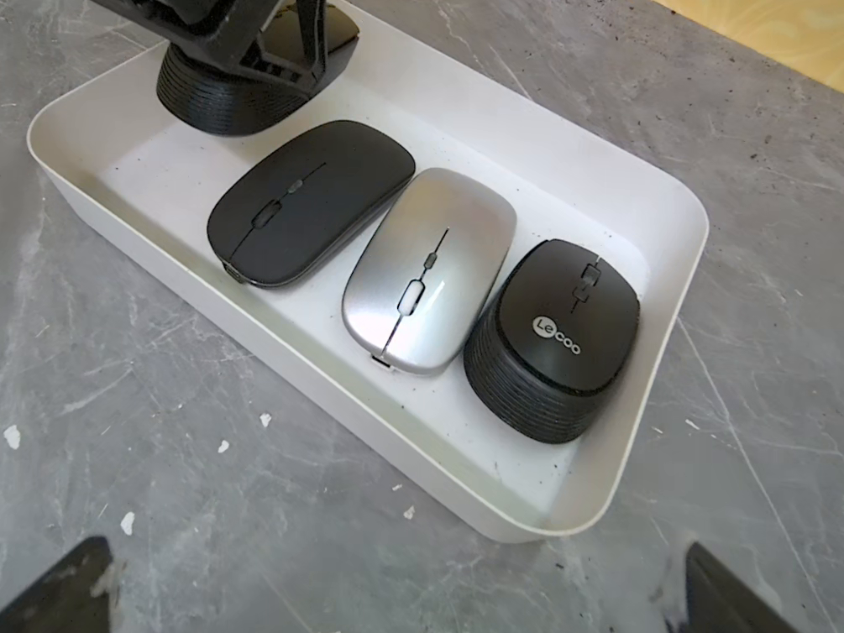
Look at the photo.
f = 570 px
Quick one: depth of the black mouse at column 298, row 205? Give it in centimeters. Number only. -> 26.9
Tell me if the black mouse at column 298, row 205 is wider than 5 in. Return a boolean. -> false
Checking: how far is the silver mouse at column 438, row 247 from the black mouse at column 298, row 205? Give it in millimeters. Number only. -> 69
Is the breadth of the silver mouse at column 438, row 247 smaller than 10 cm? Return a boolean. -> true
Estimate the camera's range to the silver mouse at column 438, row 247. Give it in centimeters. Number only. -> 25.8
